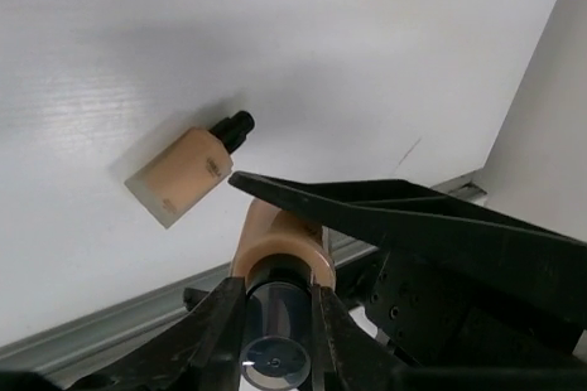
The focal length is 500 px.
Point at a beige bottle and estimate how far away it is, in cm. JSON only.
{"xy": [197, 162], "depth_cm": 34.3}
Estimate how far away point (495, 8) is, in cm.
54.3
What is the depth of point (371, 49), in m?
0.442
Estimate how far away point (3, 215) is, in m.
0.298
